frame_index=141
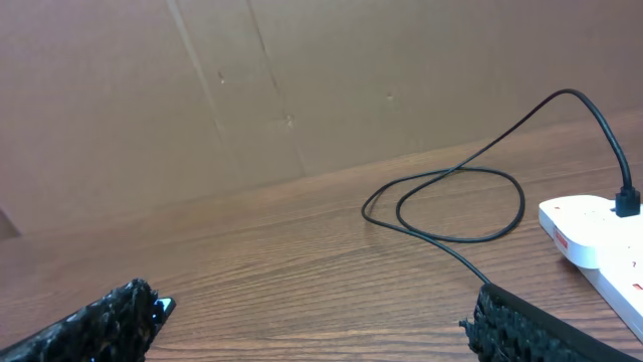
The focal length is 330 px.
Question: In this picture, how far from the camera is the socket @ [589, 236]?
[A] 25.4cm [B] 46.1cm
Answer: A

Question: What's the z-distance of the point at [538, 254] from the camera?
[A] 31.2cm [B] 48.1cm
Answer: A

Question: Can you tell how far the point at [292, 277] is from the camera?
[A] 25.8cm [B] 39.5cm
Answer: B

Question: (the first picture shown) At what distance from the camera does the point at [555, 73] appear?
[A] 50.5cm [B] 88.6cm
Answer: A

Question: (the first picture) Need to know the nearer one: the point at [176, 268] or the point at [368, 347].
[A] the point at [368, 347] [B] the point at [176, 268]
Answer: A

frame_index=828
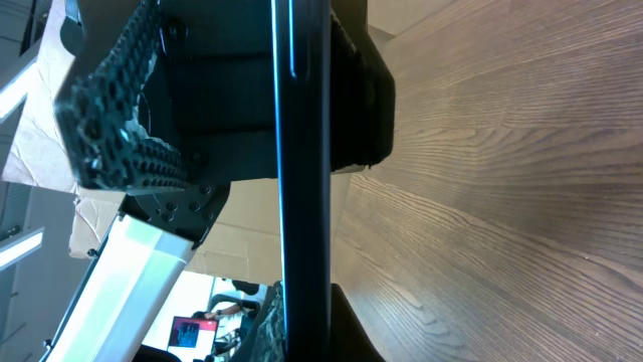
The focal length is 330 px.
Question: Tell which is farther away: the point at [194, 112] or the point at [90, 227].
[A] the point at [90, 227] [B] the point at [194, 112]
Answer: A

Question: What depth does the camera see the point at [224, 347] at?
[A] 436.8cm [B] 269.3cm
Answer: B

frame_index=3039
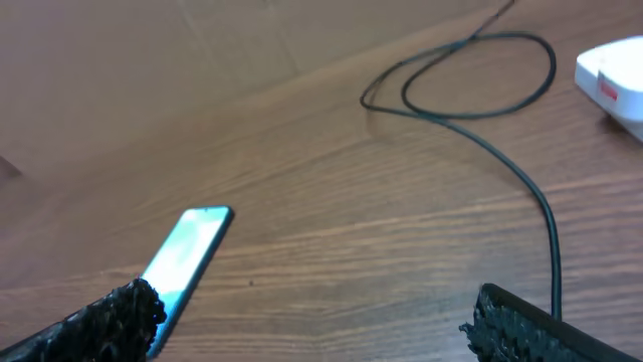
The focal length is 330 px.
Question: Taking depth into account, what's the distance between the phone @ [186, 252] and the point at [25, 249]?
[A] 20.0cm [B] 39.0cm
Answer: B

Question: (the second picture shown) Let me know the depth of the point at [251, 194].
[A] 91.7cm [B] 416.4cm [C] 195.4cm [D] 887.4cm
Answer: A

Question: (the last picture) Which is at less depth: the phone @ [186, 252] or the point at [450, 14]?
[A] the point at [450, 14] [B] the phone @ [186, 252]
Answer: B

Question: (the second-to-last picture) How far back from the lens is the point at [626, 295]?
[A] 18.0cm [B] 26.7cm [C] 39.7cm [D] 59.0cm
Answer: B

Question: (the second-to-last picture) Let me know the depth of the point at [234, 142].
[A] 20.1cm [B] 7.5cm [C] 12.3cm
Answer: C

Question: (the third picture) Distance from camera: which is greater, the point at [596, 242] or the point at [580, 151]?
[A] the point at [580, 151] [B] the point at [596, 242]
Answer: A

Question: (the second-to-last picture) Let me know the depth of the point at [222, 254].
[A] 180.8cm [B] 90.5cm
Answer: B

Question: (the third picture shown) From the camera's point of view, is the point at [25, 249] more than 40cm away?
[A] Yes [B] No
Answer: A

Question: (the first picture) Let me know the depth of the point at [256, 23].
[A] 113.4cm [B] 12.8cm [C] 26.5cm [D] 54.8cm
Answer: D

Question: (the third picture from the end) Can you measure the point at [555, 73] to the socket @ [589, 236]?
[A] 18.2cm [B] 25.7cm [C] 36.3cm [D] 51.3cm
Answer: C

